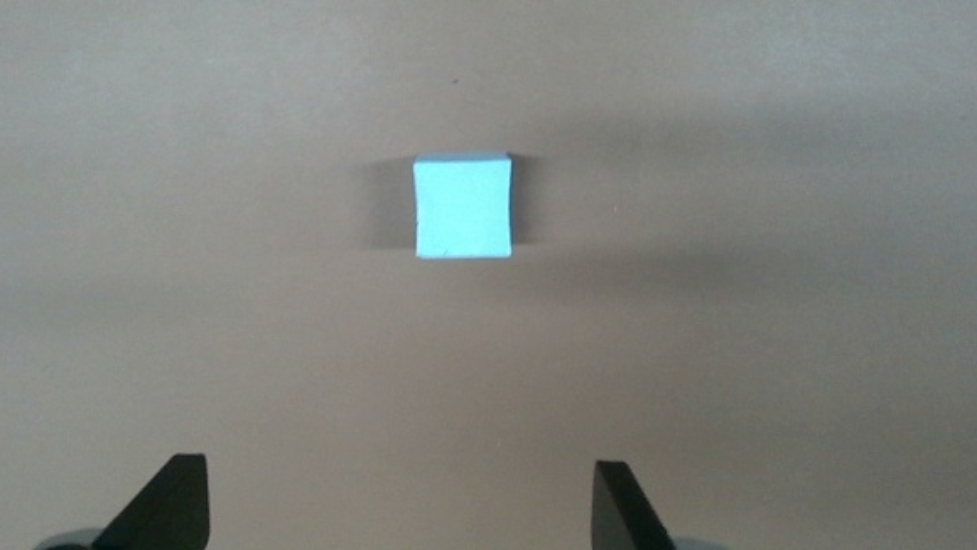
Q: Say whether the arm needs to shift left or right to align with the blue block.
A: Right
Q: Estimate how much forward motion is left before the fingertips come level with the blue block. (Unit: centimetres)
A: Approx. 23.9 cm
